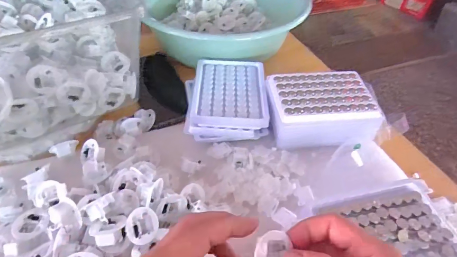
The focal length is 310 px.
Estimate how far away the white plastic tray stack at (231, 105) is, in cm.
43.9
